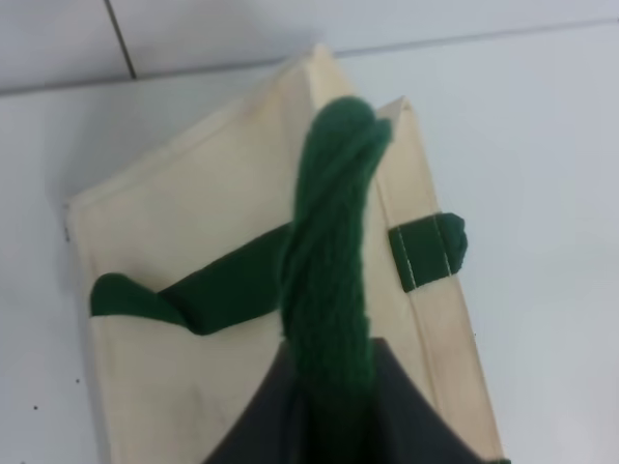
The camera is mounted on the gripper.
- Distance of the surface at (228, 85) from the lens?
- 34.4 cm
- Say the depth of the surface at (34, 429).
- 29.5 cm
- distance from camera to the surface at (570, 209)?
- 35.5 cm
- Compared with the surface at (507, 163), is the surface at (13, 447) closer to the camera?
- Yes
- Quick check: how far is the surface at (34, 429) from the surface at (22, 143)?
- 14.0 cm
- What distance is there between the surface at (570, 209) and the surface at (507, 163)?
- 4.4 cm
- From where this photo was taken, how far away is the surface at (507, 389)?
- 32.9 cm
- How long would a straight line from the surface at (507, 389) to the surface at (13, 447) be?
- 24.1 cm
